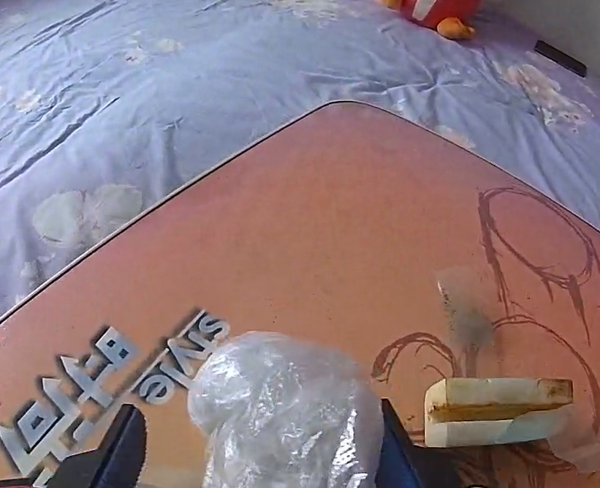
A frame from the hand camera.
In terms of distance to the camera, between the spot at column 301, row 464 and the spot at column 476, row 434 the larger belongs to the spot at column 476, row 434.
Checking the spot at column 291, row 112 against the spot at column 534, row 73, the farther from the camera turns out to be the spot at column 534, row 73.
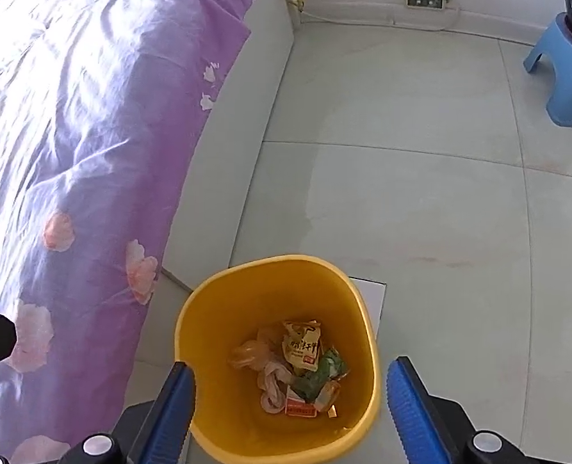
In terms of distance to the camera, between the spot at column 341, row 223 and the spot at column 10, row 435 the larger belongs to the spot at column 341, row 223.
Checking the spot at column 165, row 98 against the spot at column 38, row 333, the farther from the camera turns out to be the spot at column 165, row 98.
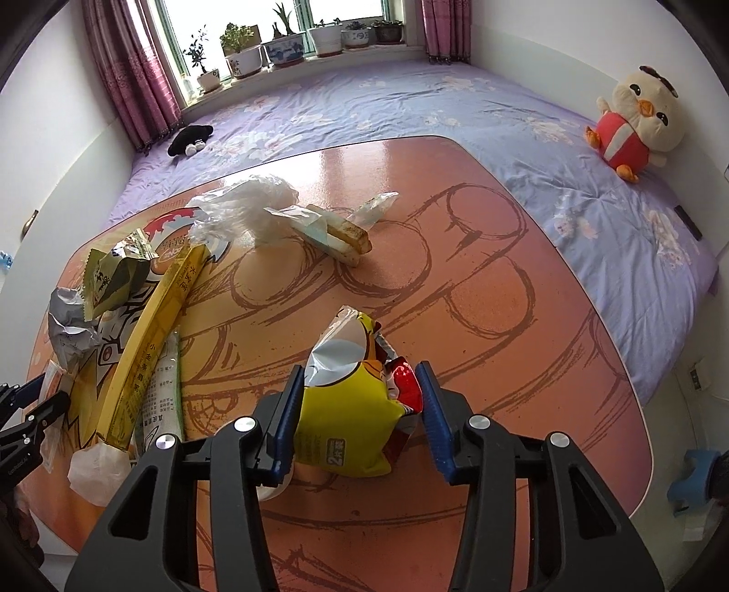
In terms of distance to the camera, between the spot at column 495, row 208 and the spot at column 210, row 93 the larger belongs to the spot at column 210, row 93.
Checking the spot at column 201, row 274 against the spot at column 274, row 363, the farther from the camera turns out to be the spot at column 201, row 274.
